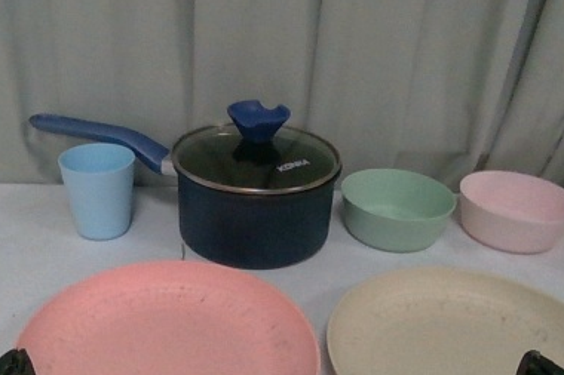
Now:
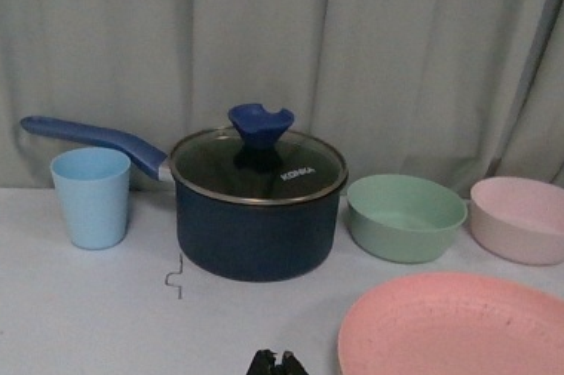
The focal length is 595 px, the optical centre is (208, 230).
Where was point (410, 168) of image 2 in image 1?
[402, 162]
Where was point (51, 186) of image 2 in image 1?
[58, 180]
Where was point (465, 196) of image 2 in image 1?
[454, 189]
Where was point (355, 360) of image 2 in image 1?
[347, 339]
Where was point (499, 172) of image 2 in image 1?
[488, 166]
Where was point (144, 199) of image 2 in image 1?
[148, 193]
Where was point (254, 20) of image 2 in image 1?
[252, 21]
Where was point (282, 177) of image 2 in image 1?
[279, 168]
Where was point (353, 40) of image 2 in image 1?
[346, 40]
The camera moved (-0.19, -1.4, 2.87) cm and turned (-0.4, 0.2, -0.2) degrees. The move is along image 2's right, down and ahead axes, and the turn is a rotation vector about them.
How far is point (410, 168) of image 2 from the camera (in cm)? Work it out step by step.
Match in image 1: (402, 162)
Lens distortion: small
Without the rotation = (402, 162) rotated by (0.4, -0.2, 0.2) degrees = (400, 159)
Parallax in x = 400 - 410 = -10 px
Pixels from centre = 400 - 208 = 192 px
Depth = (focal length * move right - pixels from centre * move ahead) / parallax = (595 * (-0.19) - 192 * 2.87) / (-10) = (-113.05 - 551.04) / (-10) = -664.09 / (-10) = 66.4 cm
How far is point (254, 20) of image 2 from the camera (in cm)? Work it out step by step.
Match in image 1: (252, 21)
Lens distortion: small
Without the rotation = (252, 21) rotated by (0.4, -0.2, 0.2) degrees = (251, 17)
Parallax in x = 251 - 254 = -3 px, too small to triangulate
Depth ~ 56.8 cm
